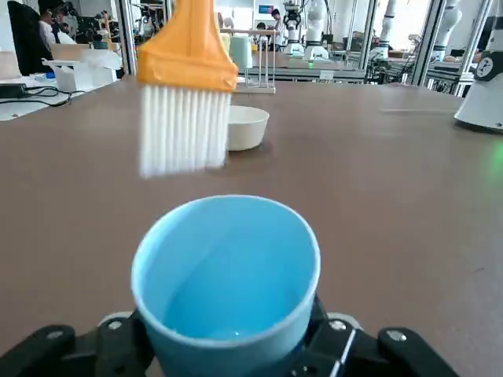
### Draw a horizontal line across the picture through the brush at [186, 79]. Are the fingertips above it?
No

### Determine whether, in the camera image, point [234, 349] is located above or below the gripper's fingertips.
Below

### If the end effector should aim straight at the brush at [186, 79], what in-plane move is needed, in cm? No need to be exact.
Left by 3 centimetres, then up by 11 centimetres

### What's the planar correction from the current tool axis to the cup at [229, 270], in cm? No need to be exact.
Left by 0 centimetres, then up by 1 centimetre

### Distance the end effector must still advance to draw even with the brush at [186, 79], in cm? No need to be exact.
3 centimetres

